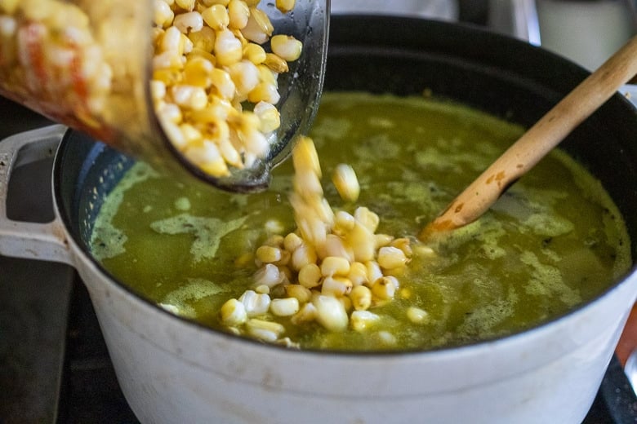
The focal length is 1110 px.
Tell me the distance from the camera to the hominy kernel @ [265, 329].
Depth: 474 mm.
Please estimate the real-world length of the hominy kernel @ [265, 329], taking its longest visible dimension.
Approximately 16 mm.
